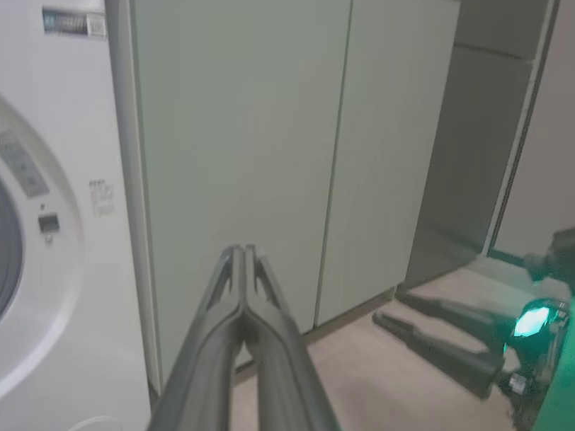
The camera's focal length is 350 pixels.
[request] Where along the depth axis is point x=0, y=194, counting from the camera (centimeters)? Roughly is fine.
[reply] about 37 centimetres
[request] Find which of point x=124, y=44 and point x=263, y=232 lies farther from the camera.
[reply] point x=263, y=232
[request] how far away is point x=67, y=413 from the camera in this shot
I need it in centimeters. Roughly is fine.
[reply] about 48 centimetres
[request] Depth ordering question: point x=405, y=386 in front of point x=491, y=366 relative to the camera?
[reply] no
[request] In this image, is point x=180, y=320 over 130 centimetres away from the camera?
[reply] no
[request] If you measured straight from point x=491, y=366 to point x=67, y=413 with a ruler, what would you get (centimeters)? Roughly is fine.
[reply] about 57 centimetres
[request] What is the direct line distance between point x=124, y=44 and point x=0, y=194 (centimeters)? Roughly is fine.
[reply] about 24 centimetres
